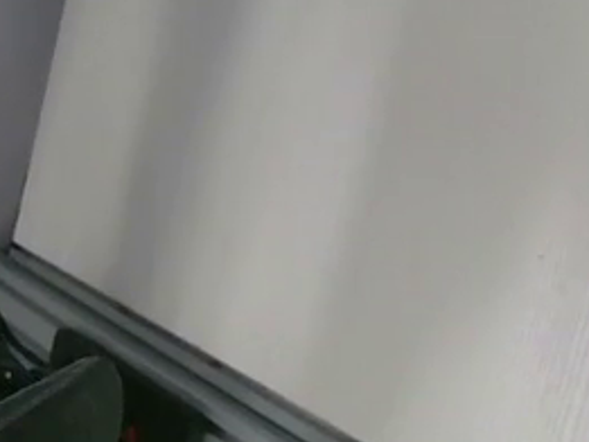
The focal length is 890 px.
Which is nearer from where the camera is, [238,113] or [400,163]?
[400,163]

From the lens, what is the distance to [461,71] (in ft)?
1.495

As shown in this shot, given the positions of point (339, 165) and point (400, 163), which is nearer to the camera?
point (400, 163)

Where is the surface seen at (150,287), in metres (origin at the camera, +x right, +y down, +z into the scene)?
(-0.102, 0.048, 0.652)

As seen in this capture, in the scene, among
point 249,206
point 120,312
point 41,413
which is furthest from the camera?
point 120,312

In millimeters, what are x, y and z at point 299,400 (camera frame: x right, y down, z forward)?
(3, 106, 522)

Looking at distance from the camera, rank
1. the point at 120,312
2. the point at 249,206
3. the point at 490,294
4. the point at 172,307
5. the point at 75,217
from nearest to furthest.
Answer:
the point at 490,294 < the point at 249,206 < the point at 172,307 < the point at 120,312 < the point at 75,217

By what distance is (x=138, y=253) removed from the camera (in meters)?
0.668

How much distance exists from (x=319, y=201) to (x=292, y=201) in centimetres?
2.4

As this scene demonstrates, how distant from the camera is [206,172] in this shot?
2.019 feet

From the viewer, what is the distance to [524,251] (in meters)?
0.413

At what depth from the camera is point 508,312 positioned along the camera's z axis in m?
0.416

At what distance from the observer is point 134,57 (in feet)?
2.312

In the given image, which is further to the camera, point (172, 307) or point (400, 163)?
point (172, 307)

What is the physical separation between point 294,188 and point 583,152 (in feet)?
0.654

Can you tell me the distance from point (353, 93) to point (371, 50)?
0.027 meters

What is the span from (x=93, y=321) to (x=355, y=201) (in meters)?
0.287

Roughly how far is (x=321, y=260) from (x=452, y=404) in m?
0.125

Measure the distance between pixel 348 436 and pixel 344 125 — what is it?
0.584 ft

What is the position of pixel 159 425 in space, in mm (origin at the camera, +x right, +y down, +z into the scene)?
(-90, 138, 606)

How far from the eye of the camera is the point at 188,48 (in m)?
0.649

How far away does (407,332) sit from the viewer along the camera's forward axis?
46.4 centimetres

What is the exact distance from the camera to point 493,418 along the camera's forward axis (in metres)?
0.416
